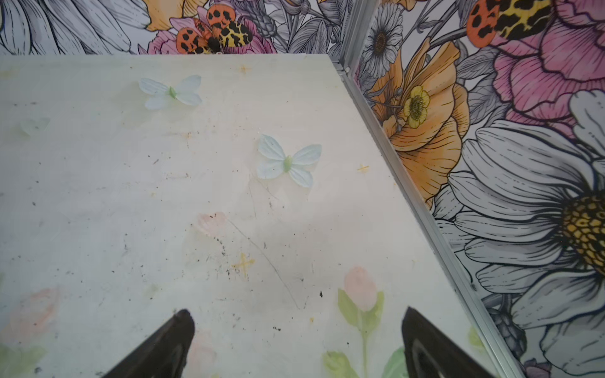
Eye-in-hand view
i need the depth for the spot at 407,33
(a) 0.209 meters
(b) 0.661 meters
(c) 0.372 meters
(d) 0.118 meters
(c) 0.372 meters
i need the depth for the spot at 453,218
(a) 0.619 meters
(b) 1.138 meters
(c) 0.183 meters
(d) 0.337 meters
(d) 0.337 meters
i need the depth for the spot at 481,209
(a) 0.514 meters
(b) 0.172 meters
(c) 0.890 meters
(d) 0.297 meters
(d) 0.297 meters
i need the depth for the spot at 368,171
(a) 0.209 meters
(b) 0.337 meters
(b) 0.337 meters
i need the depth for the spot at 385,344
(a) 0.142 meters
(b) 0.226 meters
(b) 0.226 meters
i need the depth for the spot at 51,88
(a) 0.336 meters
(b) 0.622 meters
(a) 0.336 meters
